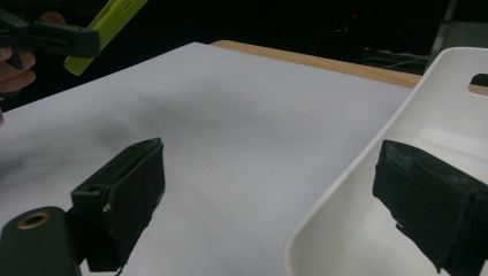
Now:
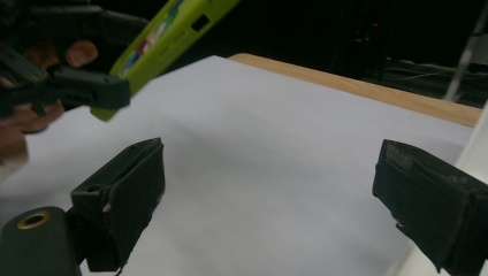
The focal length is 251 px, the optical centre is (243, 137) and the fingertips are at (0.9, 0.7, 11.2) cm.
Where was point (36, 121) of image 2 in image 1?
[11, 81]
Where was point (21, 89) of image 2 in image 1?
[5, 34]
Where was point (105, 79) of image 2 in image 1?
[78, 29]
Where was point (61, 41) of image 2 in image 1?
[34, 9]
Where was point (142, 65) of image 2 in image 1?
[109, 17]
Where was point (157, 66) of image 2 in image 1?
[121, 19]
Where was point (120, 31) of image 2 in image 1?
[87, 3]
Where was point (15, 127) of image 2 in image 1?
out of view
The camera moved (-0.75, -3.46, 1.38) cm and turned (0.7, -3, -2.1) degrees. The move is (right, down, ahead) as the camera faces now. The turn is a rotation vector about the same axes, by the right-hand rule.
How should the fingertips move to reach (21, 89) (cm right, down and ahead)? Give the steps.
In image 1: (5, 34)
Lens distortion: small
With the camera's turn undone = (5, 34) rotated by (-0.7, 3, 2.1) degrees = (33, 34)
Disparity in y = 34 - 89 = -55 px
Pixels from centre = 34 - 137 = -103 px
Depth = (focal length * move down - pixels from centre * move ahead) / disparity = (251 * (-3.46) - (-103) * 1.38) / (-55) = (-868.46 - (-142.14)) / (-55) = -726.32 / (-55) = 13.2 cm
Right of the camera = (x - centre x) * depth / focal length = (21 - 243) * 13.2 / 251 = -11.7 cm
Down from the camera = (y - centre y) * depth / focal length = (89 - 137) * 13.2 / 251 = -2.5 cm
From the fingertips = (right, down, depth) - fingertips = (-11.7, -2.5, 13.2) - (0.9, 0.7, 11.2) = (-12.6, -3.2, 2.0) cm
Is that point where the fingertips would close? no
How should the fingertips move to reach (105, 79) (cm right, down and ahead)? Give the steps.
In image 1: (78, 29)
Lens distortion: small
With the camera's turn undone = (78, 29) rotated by (-0.7, 3, 2.1) degrees = (101, 30)
Disparity in y = 30 - 79 = -49 px
Pixels from centre = 30 - 137 = -107 px
Depth = (focal length * move down - pixels from centre * move ahead) / disparity = (251 * (-3.46) - (-107) * 1.38) / (-49) = (-868.46 - (-147.66)) / (-49) = -720.8 / (-49) = 14.7 cm
Right of the camera = (x - centre x) * depth / focal length = (105 - 243) * 14.7 / 251 = -8.1 cm
Down from the camera = (y - centre y) * depth / focal length = (79 - 137) * 14.7 / 251 = -3.4 cm
From the fingertips = (right, down, depth) - fingertips = (-8.1, -3.4, 14.7) - (0.9, 0.7, 11.2) = (-9.0, -4.1, 3.5) cm
Is that point where the fingertips would close? no
